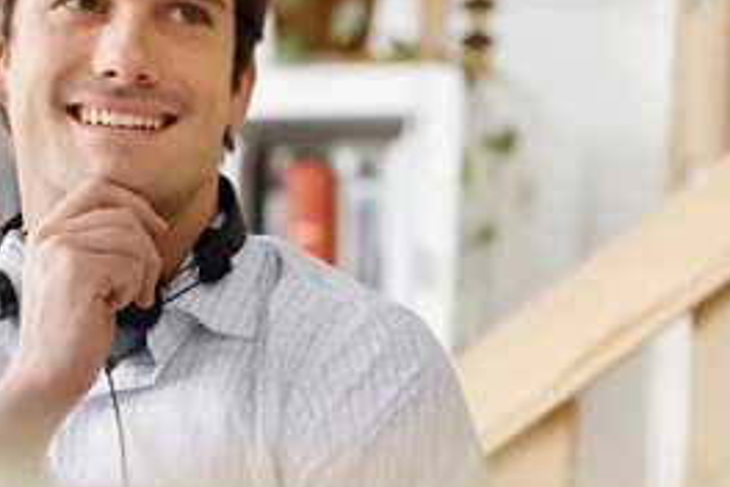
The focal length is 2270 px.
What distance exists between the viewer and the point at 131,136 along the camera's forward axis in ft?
3.51

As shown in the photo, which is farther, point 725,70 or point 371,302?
point 725,70

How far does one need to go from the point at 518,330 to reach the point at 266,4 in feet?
1.84

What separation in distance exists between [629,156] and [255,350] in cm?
275

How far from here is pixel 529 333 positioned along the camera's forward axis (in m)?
1.68

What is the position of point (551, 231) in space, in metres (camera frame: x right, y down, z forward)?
(0.31, -0.02, 3.75)

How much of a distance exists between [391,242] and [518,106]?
0.36 meters

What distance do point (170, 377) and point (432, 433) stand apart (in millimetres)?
152

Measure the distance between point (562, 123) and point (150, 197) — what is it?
2721 millimetres

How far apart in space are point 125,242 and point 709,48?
208 centimetres

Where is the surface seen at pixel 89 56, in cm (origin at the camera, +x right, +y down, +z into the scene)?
(-13, -9, 107)

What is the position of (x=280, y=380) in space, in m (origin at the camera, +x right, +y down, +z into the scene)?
(-0.04, 0.06, 1.05)

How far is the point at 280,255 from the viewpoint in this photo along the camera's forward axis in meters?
1.16

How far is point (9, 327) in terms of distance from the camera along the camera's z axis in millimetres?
1116

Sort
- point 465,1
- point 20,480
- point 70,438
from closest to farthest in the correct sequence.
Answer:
point 20,480 < point 70,438 < point 465,1

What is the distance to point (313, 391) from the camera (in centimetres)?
104

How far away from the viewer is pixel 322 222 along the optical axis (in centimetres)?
335

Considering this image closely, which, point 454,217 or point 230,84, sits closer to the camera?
point 230,84

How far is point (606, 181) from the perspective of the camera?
3.79 meters

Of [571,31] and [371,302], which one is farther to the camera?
[571,31]

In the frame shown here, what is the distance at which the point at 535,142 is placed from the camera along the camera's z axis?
3642 mm

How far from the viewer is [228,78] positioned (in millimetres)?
1116

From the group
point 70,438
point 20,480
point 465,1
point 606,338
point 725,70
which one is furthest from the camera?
point 465,1
